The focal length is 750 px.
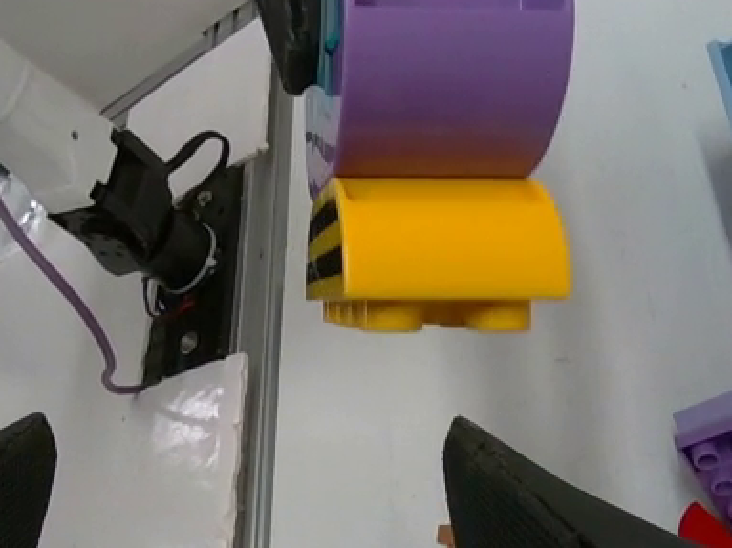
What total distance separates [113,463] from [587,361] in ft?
1.29

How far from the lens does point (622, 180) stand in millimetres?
448

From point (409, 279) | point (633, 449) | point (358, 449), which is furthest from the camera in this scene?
point (358, 449)

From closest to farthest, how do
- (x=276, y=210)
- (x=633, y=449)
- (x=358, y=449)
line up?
1. (x=633, y=449)
2. (x=358, y=449)
3. (x=276, y=210)

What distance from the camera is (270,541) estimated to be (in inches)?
18.52

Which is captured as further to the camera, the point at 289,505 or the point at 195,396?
the point at 195,396

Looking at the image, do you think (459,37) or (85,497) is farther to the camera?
(85,497)

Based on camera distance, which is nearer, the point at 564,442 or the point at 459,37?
the point at 459,37

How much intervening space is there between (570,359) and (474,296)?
32.3 centimetres

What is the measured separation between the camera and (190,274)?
0.62m

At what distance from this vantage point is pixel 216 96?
2.529 feet

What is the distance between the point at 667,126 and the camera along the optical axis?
447 mm

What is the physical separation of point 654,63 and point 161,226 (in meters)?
0.35

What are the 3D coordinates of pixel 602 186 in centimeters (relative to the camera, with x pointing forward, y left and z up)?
(45.3, -13.4, 4.9)

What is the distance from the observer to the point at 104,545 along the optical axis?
21.87 inches

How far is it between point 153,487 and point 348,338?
0.20m

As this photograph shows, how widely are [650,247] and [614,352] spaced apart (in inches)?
2.42

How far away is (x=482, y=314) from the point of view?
0.11m

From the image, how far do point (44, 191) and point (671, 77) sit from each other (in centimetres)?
40.5

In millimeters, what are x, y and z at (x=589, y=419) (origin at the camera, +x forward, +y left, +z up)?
(390, -113, -75)

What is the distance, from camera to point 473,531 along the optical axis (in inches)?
4.94

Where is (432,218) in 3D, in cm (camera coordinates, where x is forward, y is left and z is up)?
(10.8, -0.9, 0.7)

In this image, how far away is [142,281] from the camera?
69.8 centimetres
